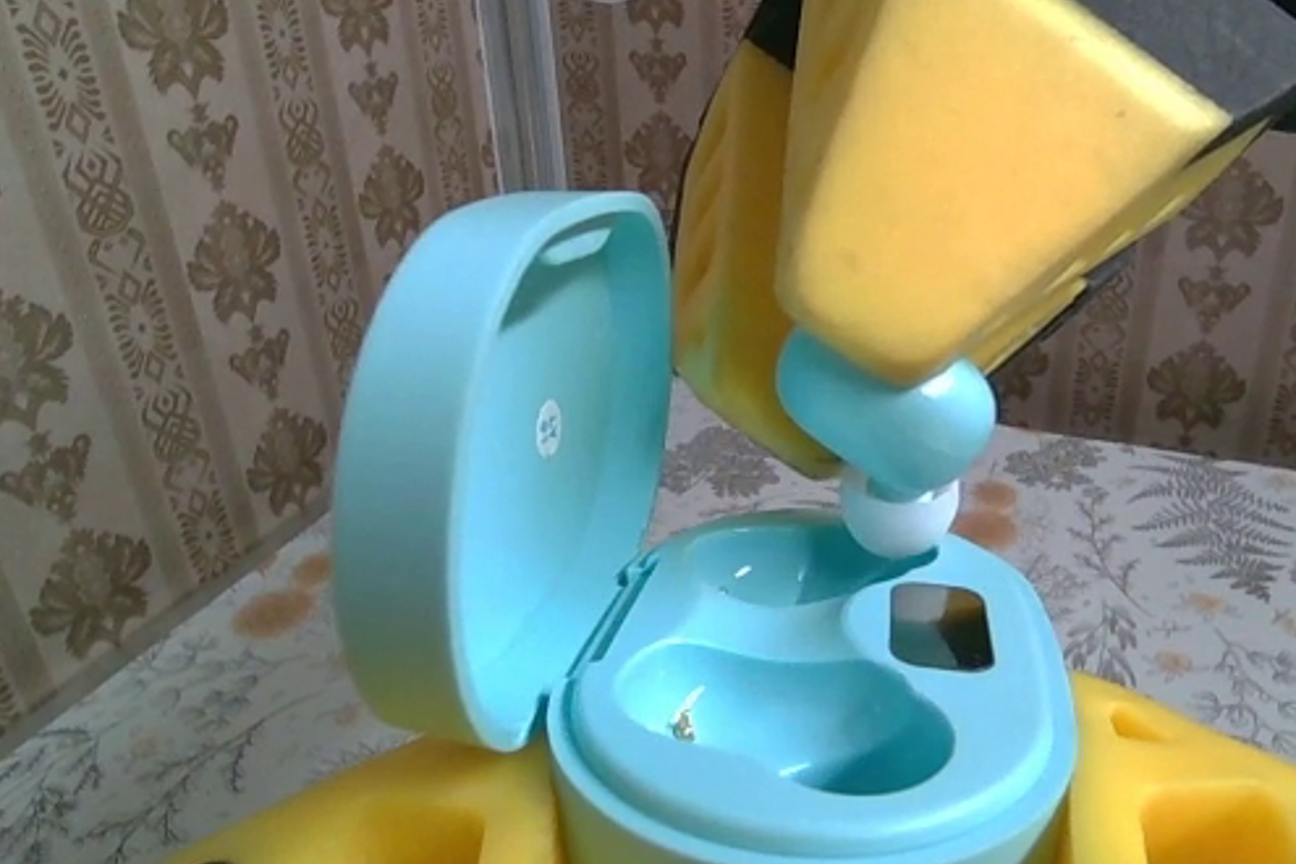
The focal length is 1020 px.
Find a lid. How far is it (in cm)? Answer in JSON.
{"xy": [509, 391], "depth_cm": 8.2}
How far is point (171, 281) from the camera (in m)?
0.564
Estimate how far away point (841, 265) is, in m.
0.086
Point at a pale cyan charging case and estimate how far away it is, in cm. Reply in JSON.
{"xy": [812, 739], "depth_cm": 7.8}
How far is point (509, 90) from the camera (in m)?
0.809
